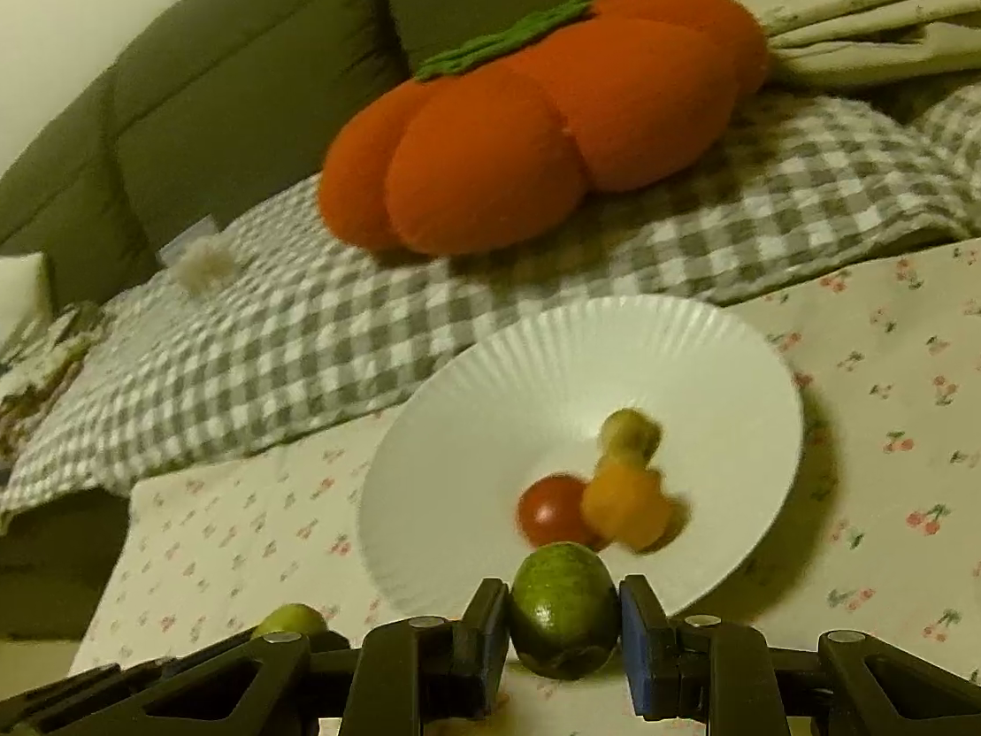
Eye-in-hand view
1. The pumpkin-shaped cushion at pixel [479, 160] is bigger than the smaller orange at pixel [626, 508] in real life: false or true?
true
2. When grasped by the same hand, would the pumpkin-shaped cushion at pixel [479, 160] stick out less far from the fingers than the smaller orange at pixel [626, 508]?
no
